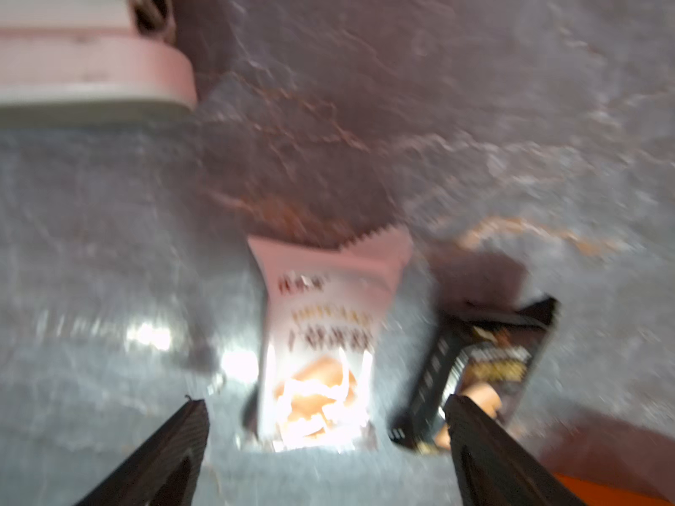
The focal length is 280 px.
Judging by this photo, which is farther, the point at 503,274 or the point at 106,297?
the point at 503,274

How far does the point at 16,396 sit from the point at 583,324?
0.776 ft

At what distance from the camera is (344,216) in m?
0.101

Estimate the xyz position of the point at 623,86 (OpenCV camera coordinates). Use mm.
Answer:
(110, -61, 113)

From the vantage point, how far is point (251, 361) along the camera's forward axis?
0.108 metres

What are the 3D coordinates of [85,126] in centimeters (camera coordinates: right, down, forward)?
(-7.0, -3.3, 7.6)

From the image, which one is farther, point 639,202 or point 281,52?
point 639,202

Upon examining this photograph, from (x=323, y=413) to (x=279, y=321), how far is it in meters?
0.040

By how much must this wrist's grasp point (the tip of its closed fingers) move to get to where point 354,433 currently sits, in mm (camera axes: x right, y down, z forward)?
(10, 15, 14)

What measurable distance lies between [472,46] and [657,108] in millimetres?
89

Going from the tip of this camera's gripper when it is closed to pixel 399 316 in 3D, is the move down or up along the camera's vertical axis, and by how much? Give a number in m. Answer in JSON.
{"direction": "up", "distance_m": 0.025}

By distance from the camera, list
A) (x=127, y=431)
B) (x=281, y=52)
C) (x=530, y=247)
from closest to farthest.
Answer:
(x=281, y=52) < (x=127, y=431) < (x=530, y=247)

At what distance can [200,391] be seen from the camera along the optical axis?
4.19 inches

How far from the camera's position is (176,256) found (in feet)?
0.299

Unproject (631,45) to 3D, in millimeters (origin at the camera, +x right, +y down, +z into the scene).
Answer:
(109, -73, 109)

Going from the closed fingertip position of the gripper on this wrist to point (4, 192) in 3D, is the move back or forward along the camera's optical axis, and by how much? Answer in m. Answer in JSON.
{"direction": "back", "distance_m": 0.020}

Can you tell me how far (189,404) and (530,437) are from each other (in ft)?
0.583

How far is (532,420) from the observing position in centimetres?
15.8

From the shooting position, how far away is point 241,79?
3.23 inches

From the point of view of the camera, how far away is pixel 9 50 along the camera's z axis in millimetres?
48

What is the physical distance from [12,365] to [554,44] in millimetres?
209

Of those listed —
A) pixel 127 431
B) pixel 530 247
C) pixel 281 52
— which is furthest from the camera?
pixel 530 247

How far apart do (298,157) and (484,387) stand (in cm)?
10.9

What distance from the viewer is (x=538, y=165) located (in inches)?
4.49

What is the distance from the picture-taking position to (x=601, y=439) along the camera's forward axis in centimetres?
17.9

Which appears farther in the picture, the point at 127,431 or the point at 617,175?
the point at 617,175

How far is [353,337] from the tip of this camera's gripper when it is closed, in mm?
25
